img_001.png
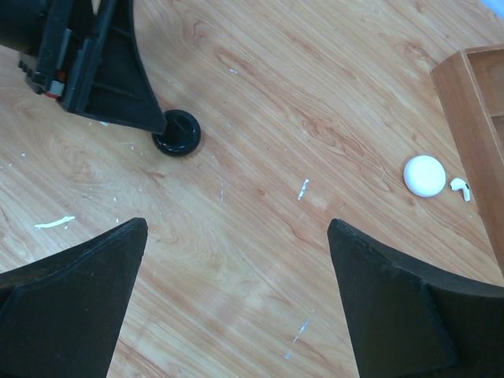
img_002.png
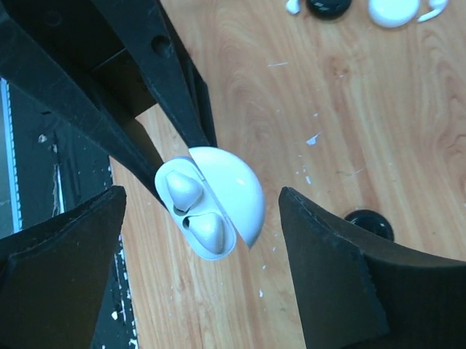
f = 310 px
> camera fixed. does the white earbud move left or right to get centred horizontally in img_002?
Left.
